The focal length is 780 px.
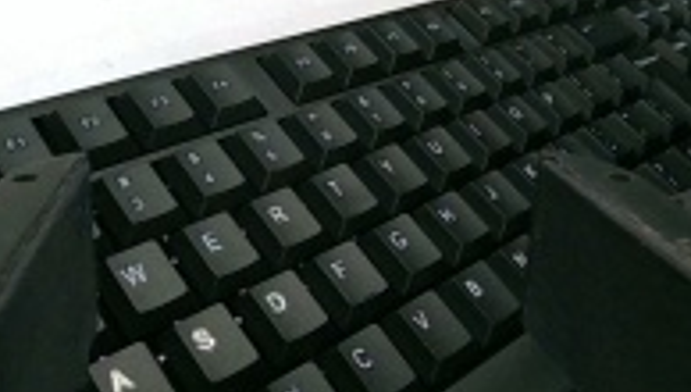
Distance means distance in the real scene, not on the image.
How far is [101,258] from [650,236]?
0.366ft

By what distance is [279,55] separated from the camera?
215 millimetres

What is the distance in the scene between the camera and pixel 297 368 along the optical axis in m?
0.156

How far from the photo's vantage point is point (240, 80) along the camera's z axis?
206mm

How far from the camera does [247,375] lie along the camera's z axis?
152 millimetres

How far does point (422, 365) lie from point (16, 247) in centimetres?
11.2

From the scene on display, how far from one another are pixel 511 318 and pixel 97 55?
136 millimetres

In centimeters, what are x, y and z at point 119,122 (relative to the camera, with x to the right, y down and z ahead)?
(-5.3, -1.7, 17.6)

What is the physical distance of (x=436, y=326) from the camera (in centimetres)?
17.6

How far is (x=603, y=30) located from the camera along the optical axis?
295mm

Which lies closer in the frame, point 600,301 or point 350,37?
point 600,301

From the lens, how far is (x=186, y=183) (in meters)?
0.175

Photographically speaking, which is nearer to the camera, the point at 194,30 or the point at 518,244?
the point at 518,244

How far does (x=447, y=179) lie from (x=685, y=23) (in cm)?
17.6

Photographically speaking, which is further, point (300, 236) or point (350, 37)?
point (350, 37)

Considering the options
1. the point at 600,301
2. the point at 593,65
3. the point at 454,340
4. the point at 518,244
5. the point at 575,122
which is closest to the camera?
the point at 600,301

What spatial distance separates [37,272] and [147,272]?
0.255ft

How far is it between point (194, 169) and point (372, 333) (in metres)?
0.054

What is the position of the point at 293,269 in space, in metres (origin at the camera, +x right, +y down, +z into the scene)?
(-0.012, 0.016, 0.177)

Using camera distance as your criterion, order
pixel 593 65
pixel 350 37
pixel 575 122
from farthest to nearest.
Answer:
pixel 593 65, pixel 575 122, pixel 350 37

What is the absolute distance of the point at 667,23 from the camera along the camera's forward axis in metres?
0.319

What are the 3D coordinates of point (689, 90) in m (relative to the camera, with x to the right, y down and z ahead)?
(0.121, -0.038, 0.289)

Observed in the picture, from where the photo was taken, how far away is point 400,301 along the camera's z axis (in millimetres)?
184
